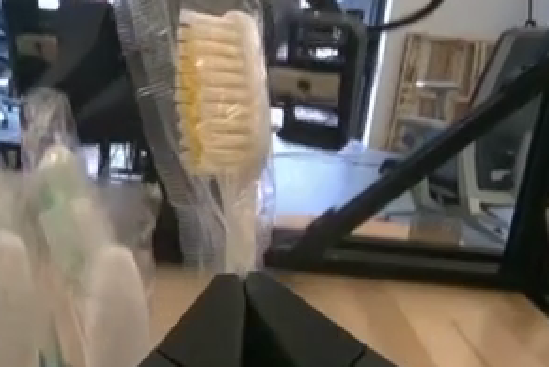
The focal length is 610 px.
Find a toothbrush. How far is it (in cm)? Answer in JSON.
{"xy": [220, 96], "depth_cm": 12.0}
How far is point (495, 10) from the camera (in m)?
3.902
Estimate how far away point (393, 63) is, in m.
4.003
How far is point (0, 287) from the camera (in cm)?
14.1
